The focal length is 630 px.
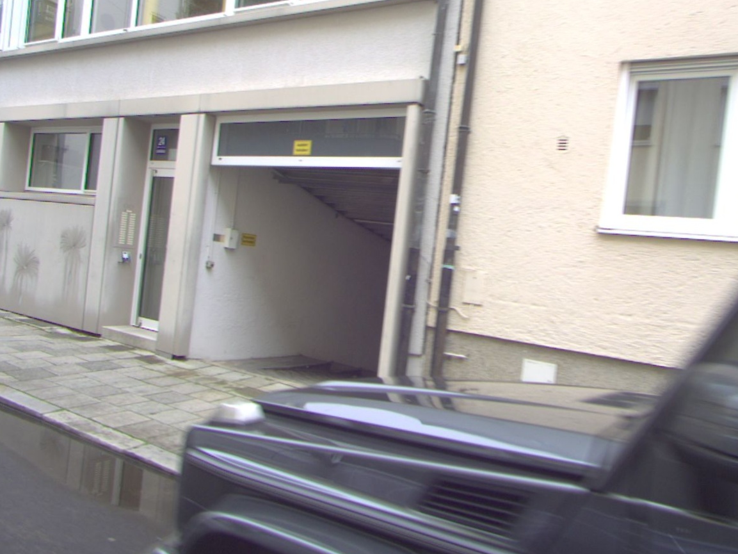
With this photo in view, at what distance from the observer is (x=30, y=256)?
998 cm

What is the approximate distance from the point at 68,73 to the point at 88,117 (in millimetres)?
1070

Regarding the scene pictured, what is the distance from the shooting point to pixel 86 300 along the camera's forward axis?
29.6 ft

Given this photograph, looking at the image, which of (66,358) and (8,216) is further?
(8,216)

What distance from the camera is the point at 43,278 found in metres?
9.71

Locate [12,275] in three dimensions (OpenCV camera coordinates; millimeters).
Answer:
(-5388, -17, 10309)

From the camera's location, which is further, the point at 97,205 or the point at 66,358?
the point at 97,205

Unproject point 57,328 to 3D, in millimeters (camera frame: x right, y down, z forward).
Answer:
(-4240, 688, 9219)

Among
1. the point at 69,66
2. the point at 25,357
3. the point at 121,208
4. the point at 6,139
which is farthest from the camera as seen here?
the point at 6,139

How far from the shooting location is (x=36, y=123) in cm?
1045

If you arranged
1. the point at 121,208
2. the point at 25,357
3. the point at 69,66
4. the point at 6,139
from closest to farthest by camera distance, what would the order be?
the point at 25,357, the point at 121,208, the point at 69,66, the point at 6,139

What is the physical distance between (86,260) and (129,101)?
85.4 inches

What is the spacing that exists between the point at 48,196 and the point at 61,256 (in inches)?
39.2

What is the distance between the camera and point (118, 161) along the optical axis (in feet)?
28.9

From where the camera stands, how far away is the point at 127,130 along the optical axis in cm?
880

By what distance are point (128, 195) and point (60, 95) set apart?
7.46 feet

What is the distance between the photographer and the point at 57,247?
9.54 meters

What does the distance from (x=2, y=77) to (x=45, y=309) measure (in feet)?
13.2

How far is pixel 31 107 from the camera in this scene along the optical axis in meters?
10.2

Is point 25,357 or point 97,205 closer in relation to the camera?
point 25,357

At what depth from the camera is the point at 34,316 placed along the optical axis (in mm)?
9833

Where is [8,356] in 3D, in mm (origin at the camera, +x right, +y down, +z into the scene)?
(-3859, 830, 7293)

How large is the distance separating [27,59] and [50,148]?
4.47 feet
